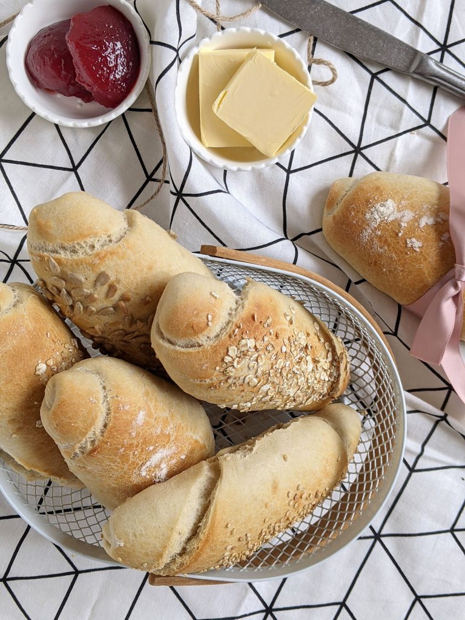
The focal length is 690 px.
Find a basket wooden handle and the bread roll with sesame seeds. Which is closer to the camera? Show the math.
Basket wooden handle: pixel (299, 271), depth ≈ 39.9 cm
Bread roll with sesame seeds: pixel (235, 497), depth ≈ 35.6 cm
Comparison: 35.6 < 39.9
Closer to the camera: bread roll with sesame seeds
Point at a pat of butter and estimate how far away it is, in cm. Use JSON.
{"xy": [264, 103], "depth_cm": 43.2}
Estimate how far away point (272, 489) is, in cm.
36.6
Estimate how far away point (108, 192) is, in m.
0.47
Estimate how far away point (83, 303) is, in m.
0.36
